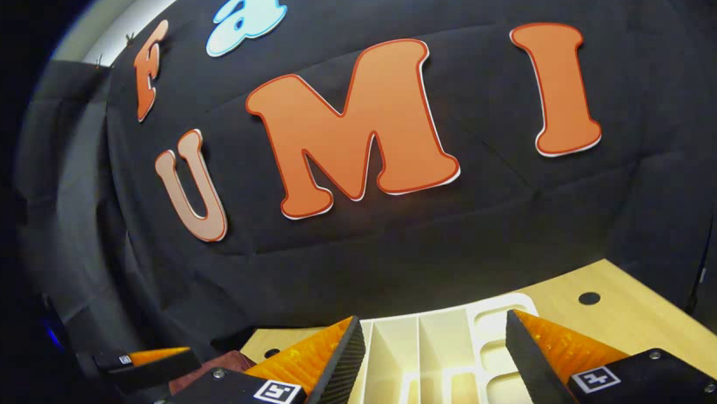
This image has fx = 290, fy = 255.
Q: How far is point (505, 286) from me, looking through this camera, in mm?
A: Roughly 566 millimetres.
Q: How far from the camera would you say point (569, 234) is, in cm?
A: Looks like 47.1 centimetres.
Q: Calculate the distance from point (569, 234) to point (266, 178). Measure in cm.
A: Just about 65.6 centimetres.
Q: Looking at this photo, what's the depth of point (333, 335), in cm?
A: I'd say 13.4 centimetres.
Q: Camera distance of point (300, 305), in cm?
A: The camera is 69.8 centimetres from point (300, 305).
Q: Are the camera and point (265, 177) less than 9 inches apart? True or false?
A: false
